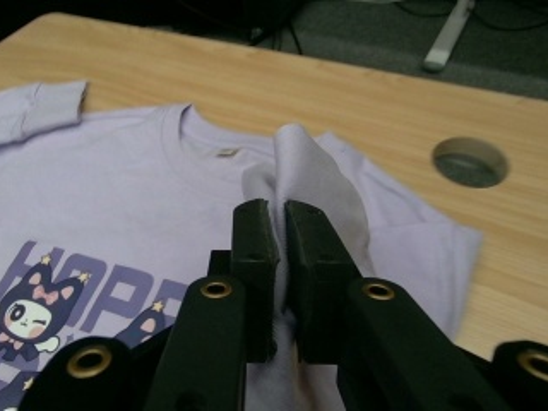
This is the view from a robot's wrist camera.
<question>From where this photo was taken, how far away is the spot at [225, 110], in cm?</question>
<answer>Somewhere near 33.1 centimetres.</answer>
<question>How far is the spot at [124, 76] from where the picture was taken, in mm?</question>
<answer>Depth: 378 millimetres.</answer>
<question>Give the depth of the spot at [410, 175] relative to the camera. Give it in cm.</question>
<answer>27.3 centimetres from the camera.</answer>
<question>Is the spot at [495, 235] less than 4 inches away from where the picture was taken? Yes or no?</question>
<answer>no</answer>
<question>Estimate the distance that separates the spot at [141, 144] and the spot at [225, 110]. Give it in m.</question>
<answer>Just about 0.080 metres.</answer>
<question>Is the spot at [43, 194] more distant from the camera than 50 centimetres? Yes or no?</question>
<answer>no</answer>
